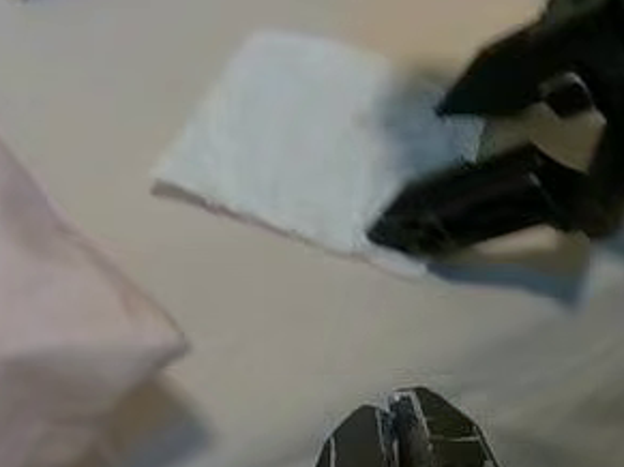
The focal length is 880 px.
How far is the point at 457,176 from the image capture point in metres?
0.27

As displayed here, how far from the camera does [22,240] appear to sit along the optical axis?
197 millimetres

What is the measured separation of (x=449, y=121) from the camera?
12.74 inches

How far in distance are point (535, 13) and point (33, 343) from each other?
0.837 ft

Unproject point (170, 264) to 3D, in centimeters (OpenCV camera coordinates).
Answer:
(-4.6, 1.1, 29.1)

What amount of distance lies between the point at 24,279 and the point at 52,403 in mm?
28

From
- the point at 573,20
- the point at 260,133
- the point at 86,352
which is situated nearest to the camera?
the point at 86,352

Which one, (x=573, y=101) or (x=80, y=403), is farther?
(x=573, y=101)

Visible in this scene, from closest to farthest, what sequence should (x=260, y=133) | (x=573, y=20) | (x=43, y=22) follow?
(x=573, y=20) < (x=260, y=133) < (x=43, y=22)

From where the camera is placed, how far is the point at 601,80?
249mm

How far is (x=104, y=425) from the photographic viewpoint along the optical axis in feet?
0.64

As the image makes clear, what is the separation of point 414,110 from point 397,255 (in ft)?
0.22

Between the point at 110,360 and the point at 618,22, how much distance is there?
0.523 feet

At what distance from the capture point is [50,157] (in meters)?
0.33

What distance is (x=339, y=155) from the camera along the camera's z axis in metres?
0.32

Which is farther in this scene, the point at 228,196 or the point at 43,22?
the point at 43,22

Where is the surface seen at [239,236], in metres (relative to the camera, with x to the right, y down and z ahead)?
(-0.024, 0.002, 0.296)

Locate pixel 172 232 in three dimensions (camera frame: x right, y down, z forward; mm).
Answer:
(-46, 1, 300)

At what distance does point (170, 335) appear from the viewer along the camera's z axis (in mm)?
195

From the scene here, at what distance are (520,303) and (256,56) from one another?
15.0 cm

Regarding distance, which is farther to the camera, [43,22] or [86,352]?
[43,22]

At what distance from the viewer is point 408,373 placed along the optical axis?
26.4cm

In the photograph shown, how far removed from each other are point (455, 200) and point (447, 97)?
6.4cm
